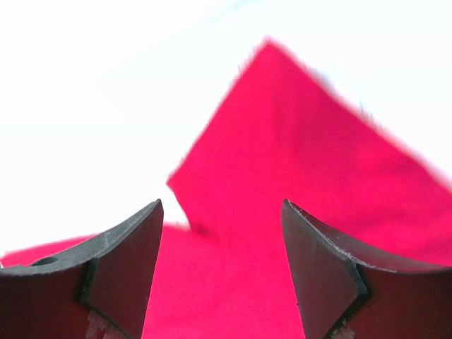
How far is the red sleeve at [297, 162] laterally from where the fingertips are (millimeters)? 62 mm to the right
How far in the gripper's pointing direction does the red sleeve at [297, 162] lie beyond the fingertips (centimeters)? 7.1 cm
